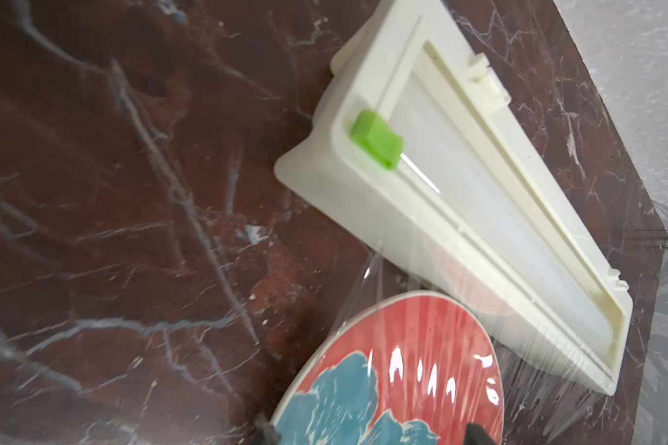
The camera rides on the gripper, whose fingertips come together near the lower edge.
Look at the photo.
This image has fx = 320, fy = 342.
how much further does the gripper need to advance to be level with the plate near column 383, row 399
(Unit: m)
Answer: about 0.096 m
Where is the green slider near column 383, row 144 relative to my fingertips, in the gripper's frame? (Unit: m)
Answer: right 0.005 m, then up 0.068 m, then forward 0.073 m
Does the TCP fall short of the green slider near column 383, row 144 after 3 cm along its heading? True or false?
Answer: true
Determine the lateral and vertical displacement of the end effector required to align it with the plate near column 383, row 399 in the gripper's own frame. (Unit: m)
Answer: right 0.009 m, then down 0.094 m
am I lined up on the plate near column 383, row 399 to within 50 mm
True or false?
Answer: false
